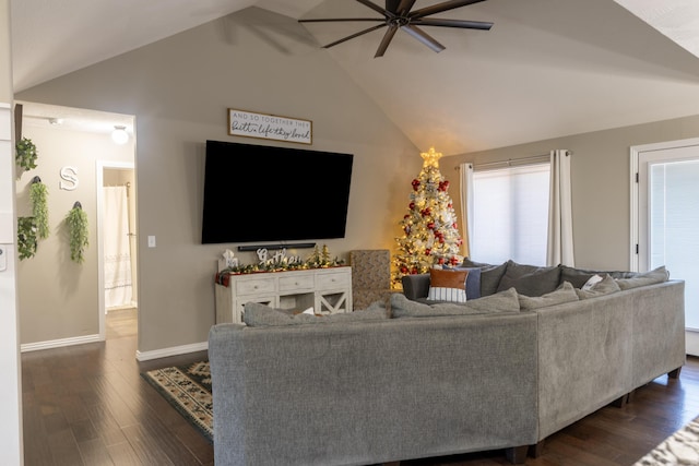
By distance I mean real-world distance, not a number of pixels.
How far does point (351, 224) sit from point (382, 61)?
2.27 metres

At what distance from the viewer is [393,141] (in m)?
6.82

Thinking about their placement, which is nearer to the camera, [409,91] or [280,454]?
[280,454]

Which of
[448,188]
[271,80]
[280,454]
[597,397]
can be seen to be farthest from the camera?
[448,188]

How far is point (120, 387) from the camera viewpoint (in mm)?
3699

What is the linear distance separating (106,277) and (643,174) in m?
7.93

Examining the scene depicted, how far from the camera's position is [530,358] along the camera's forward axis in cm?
247

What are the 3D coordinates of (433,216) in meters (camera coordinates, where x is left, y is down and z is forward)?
(-1.20, -0.23, 6.19)

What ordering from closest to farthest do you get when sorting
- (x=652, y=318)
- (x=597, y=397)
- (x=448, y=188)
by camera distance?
(x=597, y=397) < (x=652, y=318) < (x=448, y=188)

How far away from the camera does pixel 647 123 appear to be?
4750 mm

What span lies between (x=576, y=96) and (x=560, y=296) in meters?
3.03

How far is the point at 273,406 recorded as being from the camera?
217 cm

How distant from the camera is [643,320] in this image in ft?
11.1

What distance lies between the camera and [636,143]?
484 centimetres

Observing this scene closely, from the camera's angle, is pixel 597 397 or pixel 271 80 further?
pixel 271 80

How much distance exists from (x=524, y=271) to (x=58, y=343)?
17.6ft

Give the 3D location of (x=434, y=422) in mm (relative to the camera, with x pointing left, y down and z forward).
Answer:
(-463, 1040, 2363)

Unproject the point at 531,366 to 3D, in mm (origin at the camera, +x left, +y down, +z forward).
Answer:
(-1042, 764, 2475)

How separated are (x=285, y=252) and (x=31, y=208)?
286cm

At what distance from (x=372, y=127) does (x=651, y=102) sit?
137 inches

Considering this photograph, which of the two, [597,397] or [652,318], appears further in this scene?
[652,318]

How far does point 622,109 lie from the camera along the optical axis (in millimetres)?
4746

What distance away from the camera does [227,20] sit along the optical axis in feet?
16.8
